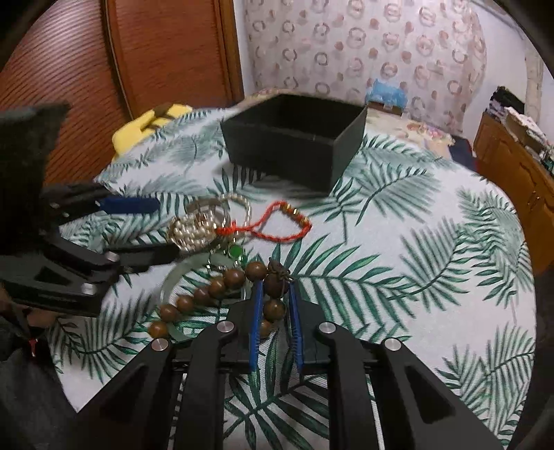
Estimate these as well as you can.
The distance from the camera to point (276, 332) is 12.7cm.
The range from the camera to point (325, 305) is 13.5cm.
Looking through the camera, point (436, 267) is about 14.0cm away.
Subtracting the depth of point (411, 303) from that of point (117, 100) gives 45.9cm.
Point (249, 237) sits 17.5cm from the camera.
Looking through the camera, point (434, 164) is about 22.6cm away.
